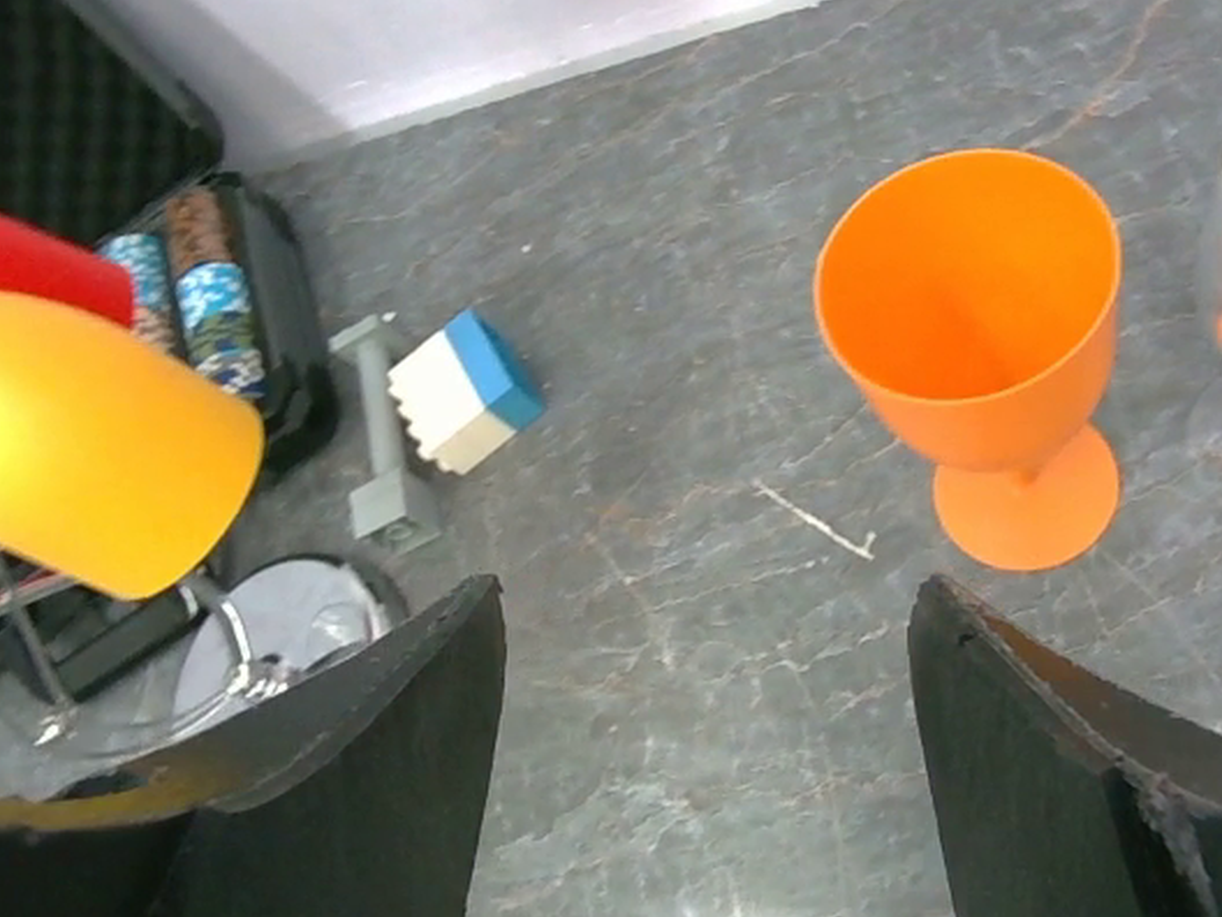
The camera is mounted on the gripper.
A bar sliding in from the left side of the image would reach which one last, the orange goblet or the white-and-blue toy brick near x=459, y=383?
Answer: the orange goblet
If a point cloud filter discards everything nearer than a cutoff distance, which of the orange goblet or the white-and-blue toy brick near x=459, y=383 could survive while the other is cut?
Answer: the white-and-blue toy brick
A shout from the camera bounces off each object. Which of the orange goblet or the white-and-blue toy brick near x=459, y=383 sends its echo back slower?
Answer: the white-and-blue toy brick
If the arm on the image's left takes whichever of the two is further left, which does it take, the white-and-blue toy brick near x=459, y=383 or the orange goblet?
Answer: the white-and-blue toy brick
